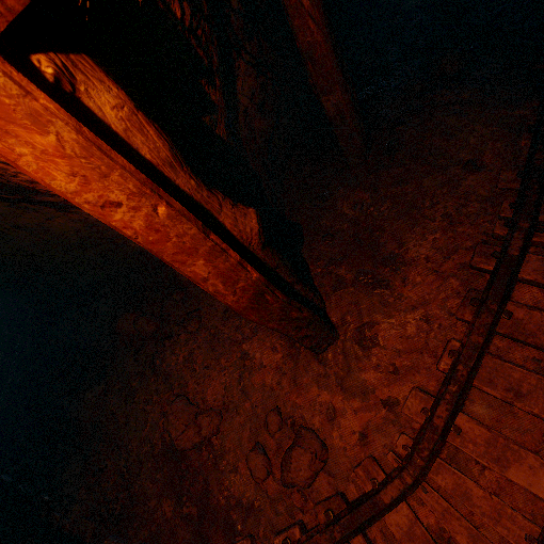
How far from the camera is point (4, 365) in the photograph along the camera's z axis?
5.00m

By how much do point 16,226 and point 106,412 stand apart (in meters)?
2.15

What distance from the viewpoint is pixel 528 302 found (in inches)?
94.2

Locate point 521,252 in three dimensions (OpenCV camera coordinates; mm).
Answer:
(1754, -141, 2381)

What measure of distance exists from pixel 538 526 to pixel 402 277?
1.70 m

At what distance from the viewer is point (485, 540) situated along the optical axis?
1893 mm

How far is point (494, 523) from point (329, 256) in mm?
2152

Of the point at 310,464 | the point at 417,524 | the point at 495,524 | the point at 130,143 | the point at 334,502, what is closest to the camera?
the point at 130,143

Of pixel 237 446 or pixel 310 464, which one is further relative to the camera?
pixel 237 446

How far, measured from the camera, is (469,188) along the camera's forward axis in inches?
110

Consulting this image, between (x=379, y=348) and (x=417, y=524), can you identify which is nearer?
(x=417, y=524)

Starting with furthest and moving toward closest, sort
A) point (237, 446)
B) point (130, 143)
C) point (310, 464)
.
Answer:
point (237, 446) > point (310, 464) > point (130, 143)

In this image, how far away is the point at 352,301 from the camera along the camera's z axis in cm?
282

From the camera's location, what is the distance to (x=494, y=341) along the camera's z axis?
2.34m

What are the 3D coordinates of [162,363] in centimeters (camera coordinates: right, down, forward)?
(-109, 91, 342)

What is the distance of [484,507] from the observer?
6.40 ft

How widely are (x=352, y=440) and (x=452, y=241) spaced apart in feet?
5.69

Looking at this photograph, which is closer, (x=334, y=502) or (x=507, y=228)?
(x=334, y=502)

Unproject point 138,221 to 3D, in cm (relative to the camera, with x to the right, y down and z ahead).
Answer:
(-46, -18, 119)

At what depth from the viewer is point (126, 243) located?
12.7 ft

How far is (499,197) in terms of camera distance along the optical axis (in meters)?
2.66

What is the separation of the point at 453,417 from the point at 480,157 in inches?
81.5

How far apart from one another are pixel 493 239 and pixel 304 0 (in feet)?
7.10
